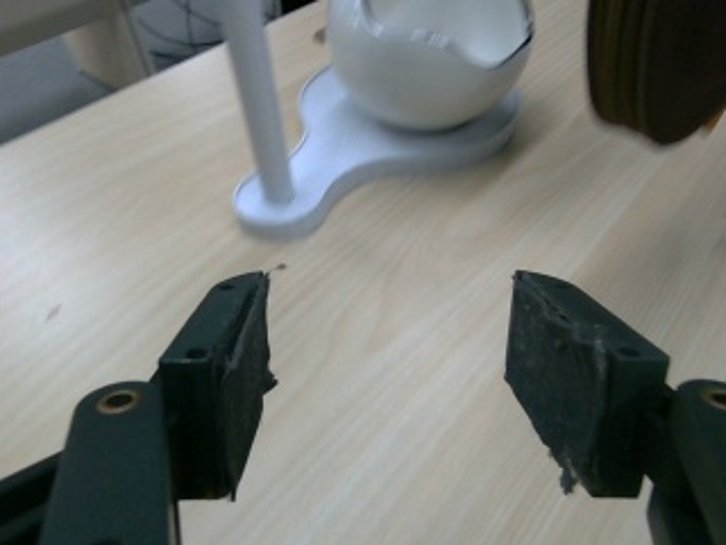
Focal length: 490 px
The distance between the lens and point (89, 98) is 201.3 cm.
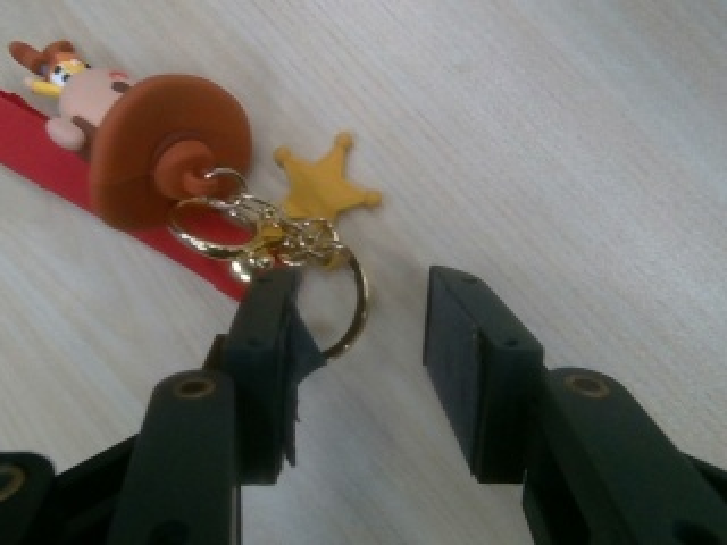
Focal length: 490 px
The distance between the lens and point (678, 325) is 11.6 cm.
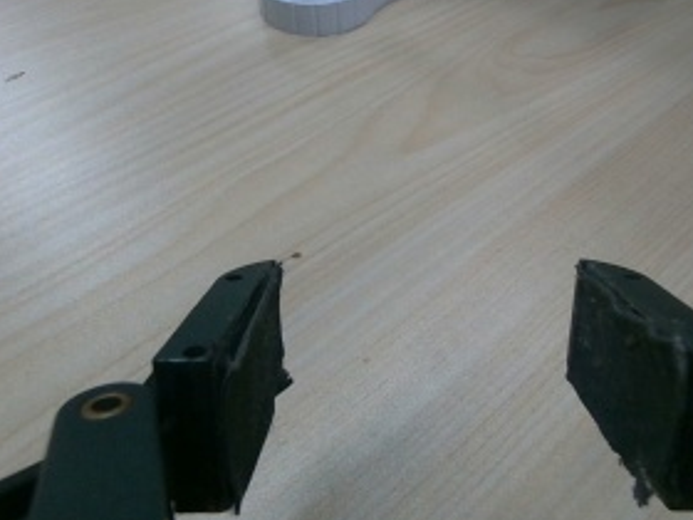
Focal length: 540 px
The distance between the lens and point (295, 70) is 23.7 cm.
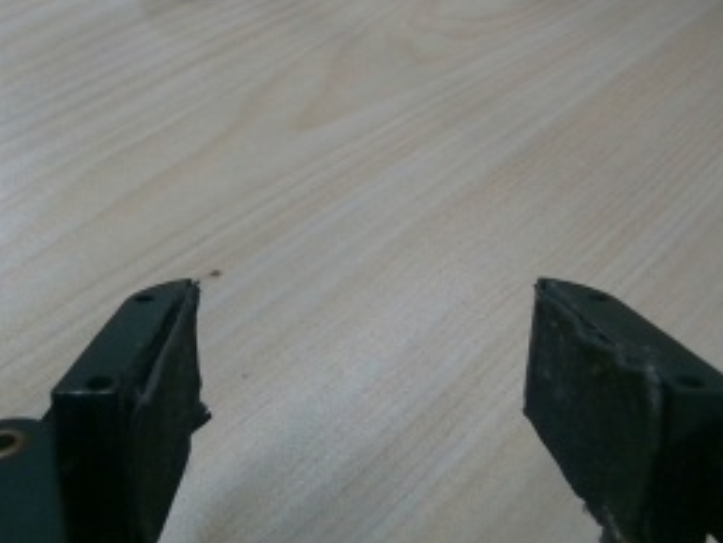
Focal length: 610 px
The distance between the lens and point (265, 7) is 23.7 cm.
